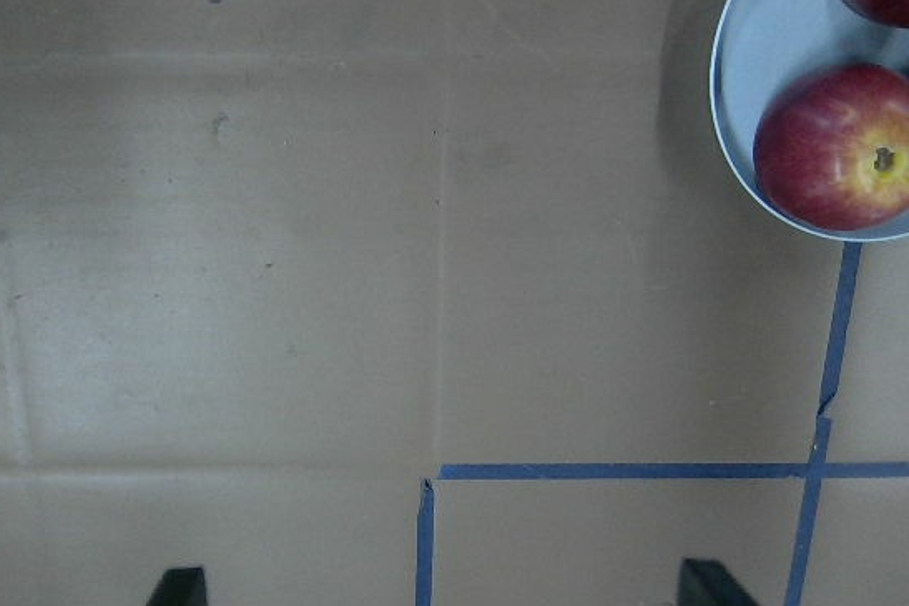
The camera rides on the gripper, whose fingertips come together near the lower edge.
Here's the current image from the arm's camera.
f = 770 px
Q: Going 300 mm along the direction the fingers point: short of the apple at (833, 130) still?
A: No
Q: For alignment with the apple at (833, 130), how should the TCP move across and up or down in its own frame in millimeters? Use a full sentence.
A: To point right at the apple at (833, 130), I need to shift 193 mm right and 119 mm up.
